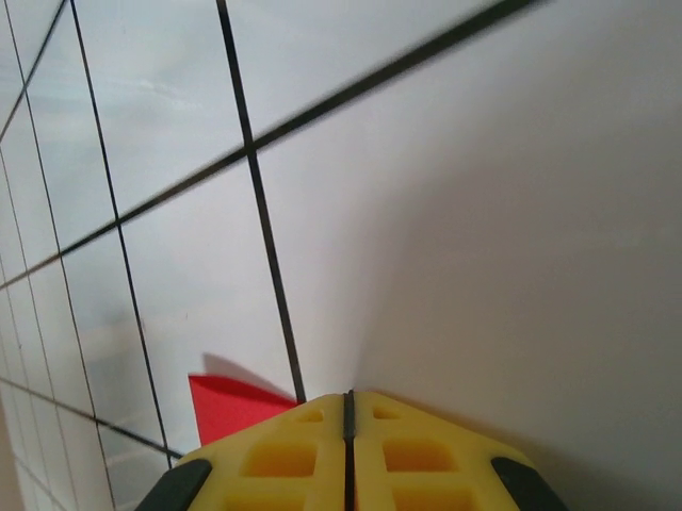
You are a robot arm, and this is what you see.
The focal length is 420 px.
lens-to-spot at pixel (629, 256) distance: 0.057 meters
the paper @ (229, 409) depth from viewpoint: 0.127 meters
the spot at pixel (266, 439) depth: 0.070 meters
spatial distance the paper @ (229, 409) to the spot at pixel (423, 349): 0.073 meters
